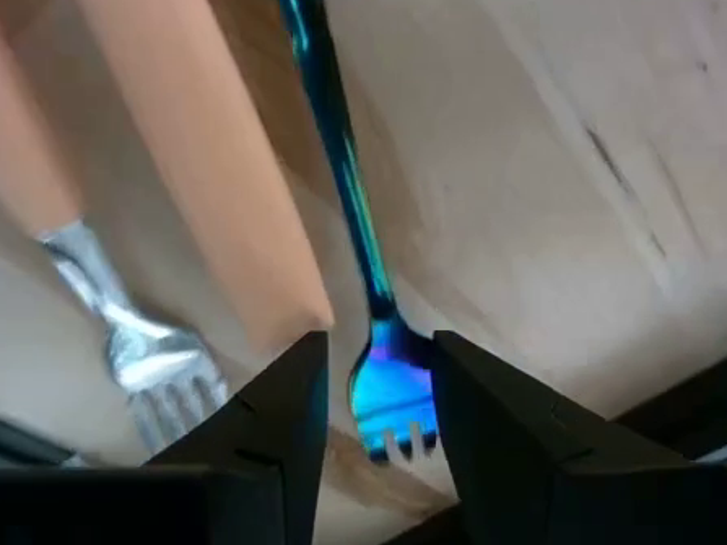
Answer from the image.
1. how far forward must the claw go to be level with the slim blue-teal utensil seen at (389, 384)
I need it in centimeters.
1.1
